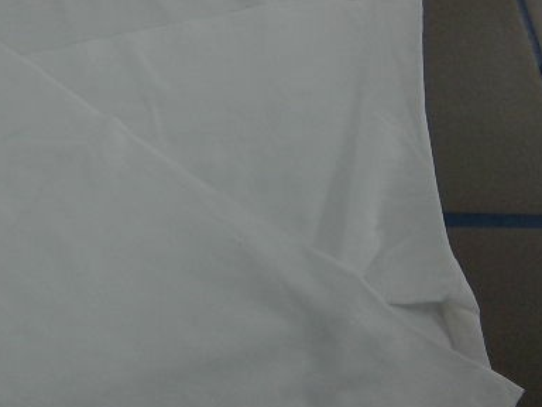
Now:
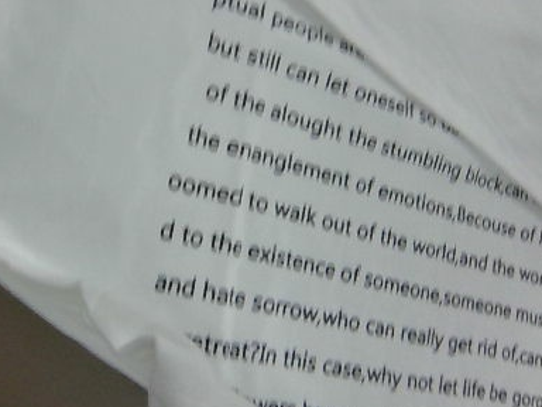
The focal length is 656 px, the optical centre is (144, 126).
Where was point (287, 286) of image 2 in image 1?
out of view
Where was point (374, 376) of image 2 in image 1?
out of view
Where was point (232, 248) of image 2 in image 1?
out of view
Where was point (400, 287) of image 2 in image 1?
out of view
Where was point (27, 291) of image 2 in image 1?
out of view
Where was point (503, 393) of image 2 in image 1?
out of view
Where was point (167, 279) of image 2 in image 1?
out of view
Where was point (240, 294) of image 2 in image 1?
out of view
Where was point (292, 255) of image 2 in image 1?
out of view
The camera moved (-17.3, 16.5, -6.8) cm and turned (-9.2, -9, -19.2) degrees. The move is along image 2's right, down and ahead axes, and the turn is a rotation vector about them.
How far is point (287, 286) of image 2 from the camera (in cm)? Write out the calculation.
Same point in image 1: out of view, so can't triangulate
Depth ≈ 29.8 cm
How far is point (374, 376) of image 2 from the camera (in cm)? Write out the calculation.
Same point in image 1: out of view, so can't triangulate
Depth ≈ 30.6 cm
